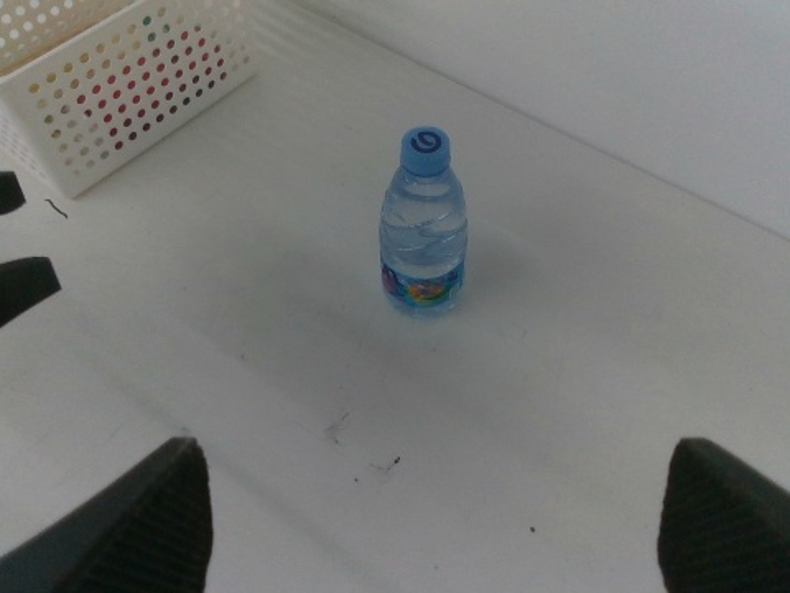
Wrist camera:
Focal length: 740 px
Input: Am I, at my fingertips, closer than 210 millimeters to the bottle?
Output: No
